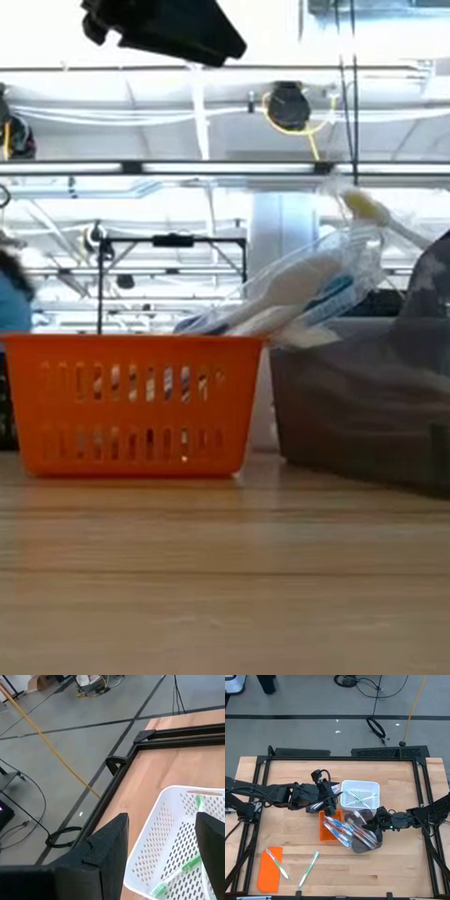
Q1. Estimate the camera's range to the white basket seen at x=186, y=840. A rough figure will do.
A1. 40 centimetres

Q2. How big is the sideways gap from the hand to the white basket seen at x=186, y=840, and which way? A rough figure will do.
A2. right 7 centimetres

